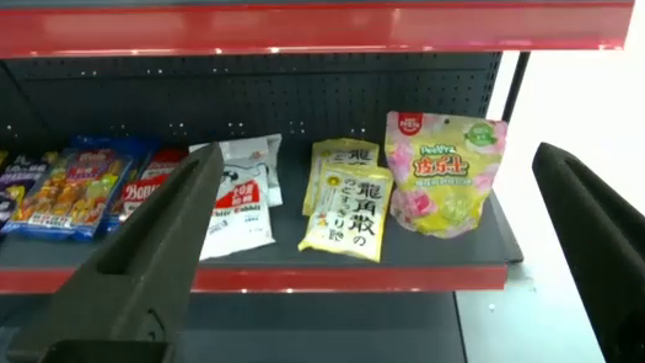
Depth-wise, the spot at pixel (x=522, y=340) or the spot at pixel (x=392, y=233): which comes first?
the spot at pixel (x=392, y=233)

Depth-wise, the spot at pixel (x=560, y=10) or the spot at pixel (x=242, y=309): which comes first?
the spot at pixel (x=560, y=10)

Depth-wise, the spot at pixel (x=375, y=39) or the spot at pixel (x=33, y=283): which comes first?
the spot at pixel (x=375, y=39)

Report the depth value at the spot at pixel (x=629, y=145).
156.4 centimetres

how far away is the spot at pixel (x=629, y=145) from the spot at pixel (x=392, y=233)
145.7 centimetres

